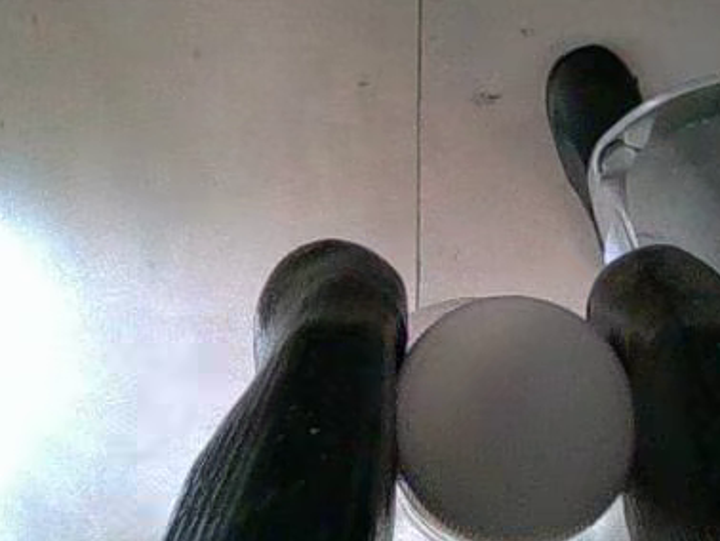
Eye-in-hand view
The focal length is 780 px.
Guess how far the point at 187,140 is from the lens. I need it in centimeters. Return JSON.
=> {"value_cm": 66.9}
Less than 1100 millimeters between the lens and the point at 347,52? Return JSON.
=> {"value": true}
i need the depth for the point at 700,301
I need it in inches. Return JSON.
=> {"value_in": 3.1}
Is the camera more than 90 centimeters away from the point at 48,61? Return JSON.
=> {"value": false}
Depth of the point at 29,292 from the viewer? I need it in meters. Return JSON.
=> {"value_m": 0.749}
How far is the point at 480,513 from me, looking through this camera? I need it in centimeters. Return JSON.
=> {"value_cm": 7.9}
